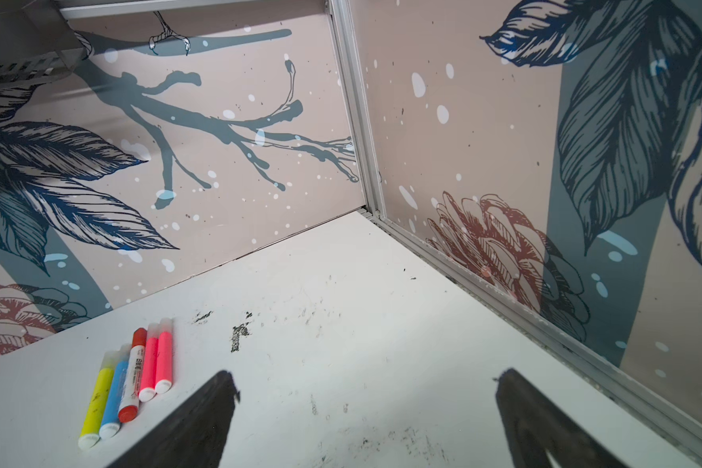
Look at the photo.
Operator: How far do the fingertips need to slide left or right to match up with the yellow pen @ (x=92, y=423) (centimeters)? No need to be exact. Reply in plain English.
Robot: The side offset from the fingertips to the yellow pen @ (x=92, y=423) works out to 29 centimeters left.
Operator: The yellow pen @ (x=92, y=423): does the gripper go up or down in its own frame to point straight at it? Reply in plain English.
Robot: In the end effector's frame, the vertical direction toward the yellow pen @ (x=92, y=423) is down.
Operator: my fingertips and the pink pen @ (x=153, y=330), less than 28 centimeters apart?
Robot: no
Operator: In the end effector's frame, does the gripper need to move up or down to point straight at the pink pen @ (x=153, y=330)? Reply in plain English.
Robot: In the gripper's frame, pointing straight at the pink pen @ (x=153, y=330) requires the gripper to move down.
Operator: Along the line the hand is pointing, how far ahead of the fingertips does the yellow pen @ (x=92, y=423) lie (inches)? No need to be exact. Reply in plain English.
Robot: Depth-wise, along the approach, the yellow pen @ (x=92, y=423) lies in front of the fingers by 4 inches.
